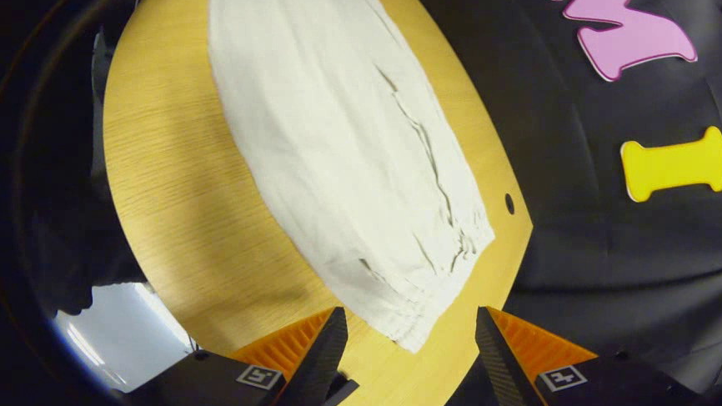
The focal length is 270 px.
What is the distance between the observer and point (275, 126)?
8.25 inches

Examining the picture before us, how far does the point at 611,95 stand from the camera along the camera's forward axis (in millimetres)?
339

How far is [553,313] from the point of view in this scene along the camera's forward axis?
1.782 feet

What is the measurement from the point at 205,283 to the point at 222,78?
0.585 feet

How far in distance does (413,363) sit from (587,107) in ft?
2.149

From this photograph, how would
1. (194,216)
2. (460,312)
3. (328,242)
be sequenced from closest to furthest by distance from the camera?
(194,216)
(328,242)
(460,312)

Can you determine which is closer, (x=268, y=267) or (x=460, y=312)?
(x=268, y=267)

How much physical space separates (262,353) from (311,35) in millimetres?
336

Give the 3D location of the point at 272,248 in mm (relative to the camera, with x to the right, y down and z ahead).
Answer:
(-67, 38, 190)

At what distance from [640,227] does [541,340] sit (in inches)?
26.42

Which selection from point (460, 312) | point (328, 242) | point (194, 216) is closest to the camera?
point (194, 216)

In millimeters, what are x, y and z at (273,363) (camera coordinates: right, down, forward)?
(-40, 74, 88)

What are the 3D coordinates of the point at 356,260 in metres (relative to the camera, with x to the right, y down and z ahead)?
(-0.005, 0.056, 0.228)

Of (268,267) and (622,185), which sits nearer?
(268,267)

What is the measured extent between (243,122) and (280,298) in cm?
15.5

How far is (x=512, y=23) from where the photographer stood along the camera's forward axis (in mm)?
438

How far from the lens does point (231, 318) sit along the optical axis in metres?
0.152

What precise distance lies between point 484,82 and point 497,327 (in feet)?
2.325

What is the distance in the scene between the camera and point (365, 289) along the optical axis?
0.227 meters

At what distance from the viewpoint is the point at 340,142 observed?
0.822ft

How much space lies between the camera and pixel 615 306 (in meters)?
0.412

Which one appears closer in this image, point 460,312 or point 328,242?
point 328,242

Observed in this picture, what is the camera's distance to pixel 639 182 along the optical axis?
0.359 meters
